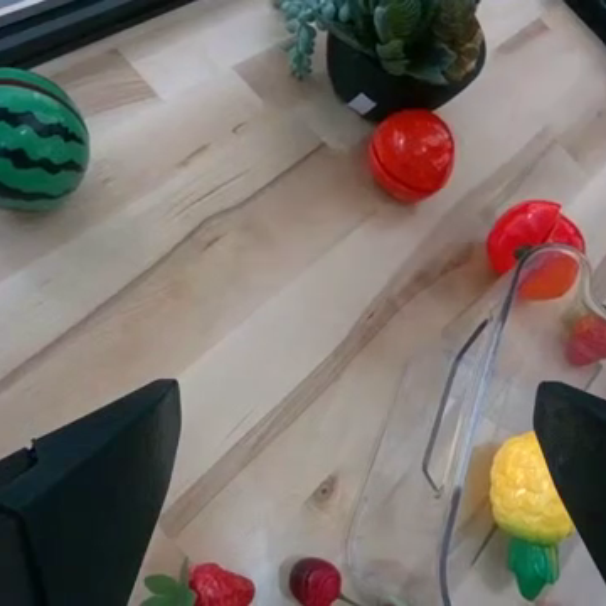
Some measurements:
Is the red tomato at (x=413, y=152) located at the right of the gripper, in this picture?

yes

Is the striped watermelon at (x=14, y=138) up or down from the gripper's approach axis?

Shift up.

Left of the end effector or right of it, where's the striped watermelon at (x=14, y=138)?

Hmm, left.

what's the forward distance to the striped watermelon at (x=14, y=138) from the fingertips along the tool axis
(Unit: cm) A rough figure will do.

Around 14 cm forward.

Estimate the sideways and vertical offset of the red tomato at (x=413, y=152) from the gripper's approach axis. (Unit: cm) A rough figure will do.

Move 5 cm right and 3 cm up.

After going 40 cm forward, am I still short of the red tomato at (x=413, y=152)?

no

